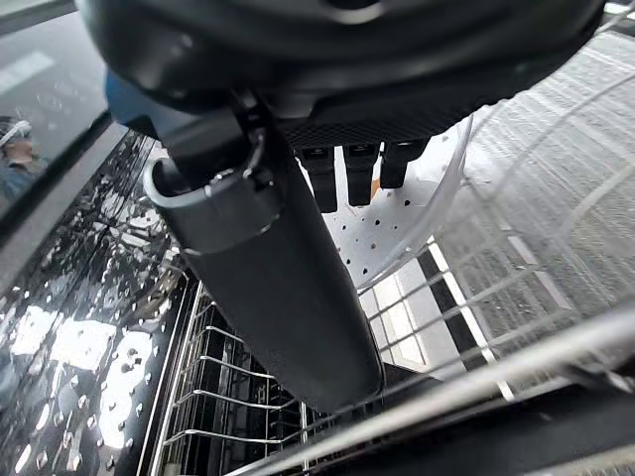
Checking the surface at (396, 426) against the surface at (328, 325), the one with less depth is the surface at (328, 325).
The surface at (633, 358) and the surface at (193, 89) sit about 16.5 cm from each other.
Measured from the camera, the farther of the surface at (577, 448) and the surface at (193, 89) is the surface at (577, 448).
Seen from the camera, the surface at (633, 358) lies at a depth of 11.0 cm.
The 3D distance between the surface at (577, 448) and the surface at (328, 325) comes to 13.1 cm.
